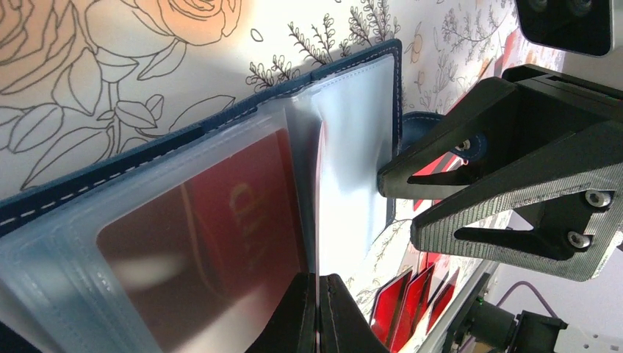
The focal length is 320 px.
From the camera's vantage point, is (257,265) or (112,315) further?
(257,265)

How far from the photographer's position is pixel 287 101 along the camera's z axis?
98 mm

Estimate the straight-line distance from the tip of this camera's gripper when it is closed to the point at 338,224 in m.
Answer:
0.049

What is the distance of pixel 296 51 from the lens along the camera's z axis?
10.1 cm

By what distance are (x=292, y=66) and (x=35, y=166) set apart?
2.79 inches

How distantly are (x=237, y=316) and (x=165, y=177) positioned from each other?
51 millimetres

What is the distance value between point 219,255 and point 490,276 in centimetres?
65.0

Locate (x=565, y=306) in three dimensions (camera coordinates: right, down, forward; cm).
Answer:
(57.0, 29.5, 71.0)

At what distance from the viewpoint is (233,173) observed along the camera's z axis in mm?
80

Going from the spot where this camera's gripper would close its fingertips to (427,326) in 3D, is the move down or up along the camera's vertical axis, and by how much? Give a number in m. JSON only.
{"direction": "down", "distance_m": 0.142}

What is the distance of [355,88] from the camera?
123 mm

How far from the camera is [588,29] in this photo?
0.115 m

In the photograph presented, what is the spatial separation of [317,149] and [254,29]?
43 mm

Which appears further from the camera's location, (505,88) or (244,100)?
(505,88)

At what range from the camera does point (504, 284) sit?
0.782 m

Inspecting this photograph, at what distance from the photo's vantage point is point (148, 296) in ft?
0.232

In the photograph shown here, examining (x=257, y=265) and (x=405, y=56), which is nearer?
(x=257, y=265)

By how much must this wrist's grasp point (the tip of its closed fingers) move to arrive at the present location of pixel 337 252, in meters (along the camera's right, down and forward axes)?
(0.010, 0.002, 0.054)

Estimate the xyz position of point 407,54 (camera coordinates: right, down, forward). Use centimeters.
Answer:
(4.6, -5.9, 15.4)

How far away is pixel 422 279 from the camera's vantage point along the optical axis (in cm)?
28.7

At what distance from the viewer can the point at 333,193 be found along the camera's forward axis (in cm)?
13.1

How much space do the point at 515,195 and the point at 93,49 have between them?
0.131m

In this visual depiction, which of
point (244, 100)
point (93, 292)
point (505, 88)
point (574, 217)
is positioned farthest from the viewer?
point (505, 88)

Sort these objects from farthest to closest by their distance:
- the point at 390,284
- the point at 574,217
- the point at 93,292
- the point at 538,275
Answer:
the point at 538,275
the point at 390,284
the point at 574,217
the point at 93,292

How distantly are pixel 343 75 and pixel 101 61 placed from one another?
0.077 metres

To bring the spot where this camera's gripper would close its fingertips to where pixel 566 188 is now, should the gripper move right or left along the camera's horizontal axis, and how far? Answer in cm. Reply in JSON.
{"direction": "right", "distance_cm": 8.6}

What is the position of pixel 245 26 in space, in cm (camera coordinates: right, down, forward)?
(-1.8, -4.0, 8.5)
